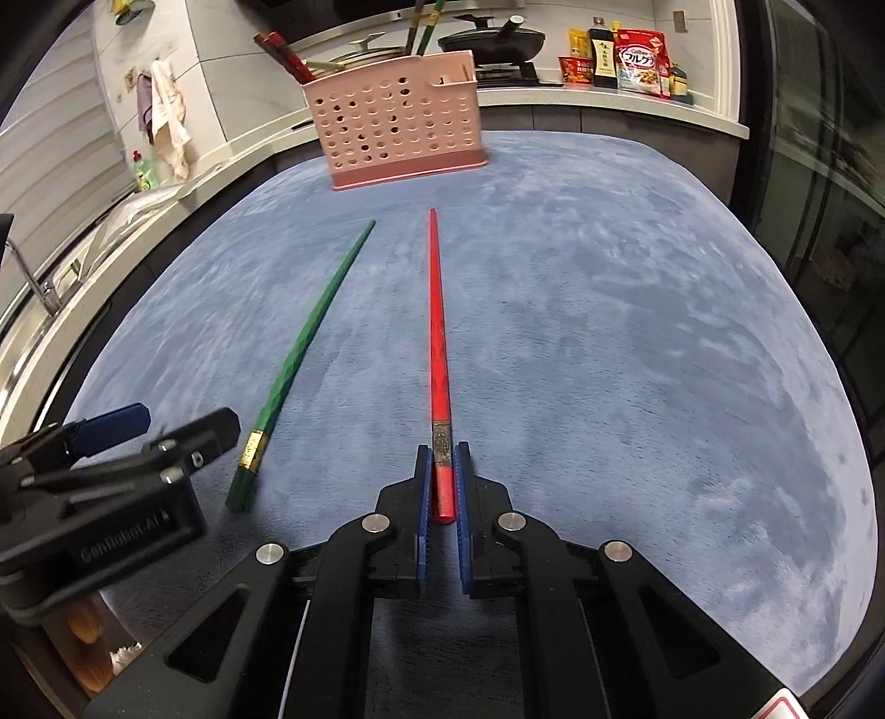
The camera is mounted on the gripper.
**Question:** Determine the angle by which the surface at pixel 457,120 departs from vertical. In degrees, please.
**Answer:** 3°

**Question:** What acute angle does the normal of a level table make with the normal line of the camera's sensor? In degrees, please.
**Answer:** 42°

